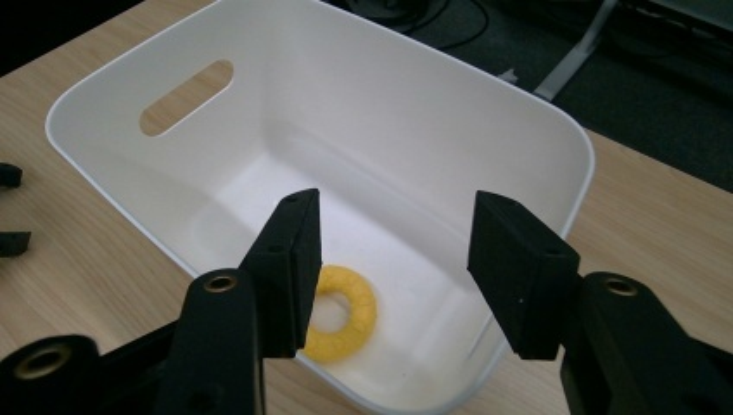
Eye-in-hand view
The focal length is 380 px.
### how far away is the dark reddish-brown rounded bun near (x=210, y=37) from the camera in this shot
I don't see a dark reddish-brown rounded bun.

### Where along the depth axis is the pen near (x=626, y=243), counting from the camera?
The camera can't see the pen from here.

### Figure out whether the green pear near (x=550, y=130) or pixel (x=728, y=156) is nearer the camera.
I don't see the green pear anywhere in the frame.

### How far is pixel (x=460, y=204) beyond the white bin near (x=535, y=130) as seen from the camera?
Pixel (x=460, y=204) is farther by 8.6 centimeters.

